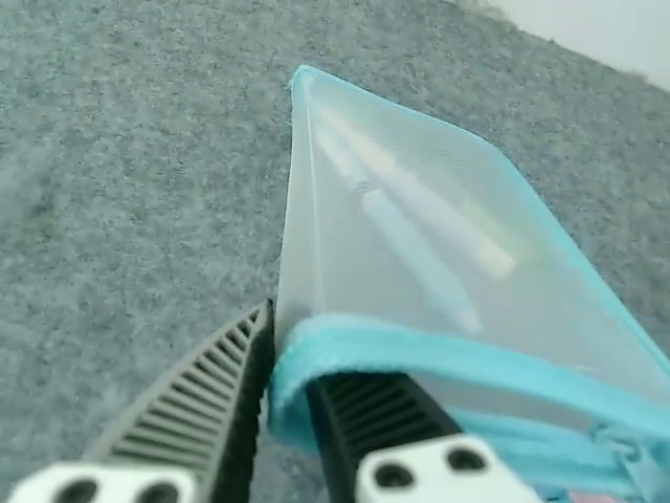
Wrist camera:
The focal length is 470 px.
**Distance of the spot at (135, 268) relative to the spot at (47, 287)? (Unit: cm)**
3.4 cm

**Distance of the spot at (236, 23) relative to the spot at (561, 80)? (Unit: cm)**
23.8 cm

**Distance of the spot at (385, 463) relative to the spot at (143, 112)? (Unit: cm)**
22.9 cm

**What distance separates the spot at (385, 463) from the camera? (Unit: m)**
0.075 m

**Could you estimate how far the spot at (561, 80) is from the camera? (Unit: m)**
0.354 m

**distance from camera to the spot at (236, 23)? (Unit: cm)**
29.1 cm

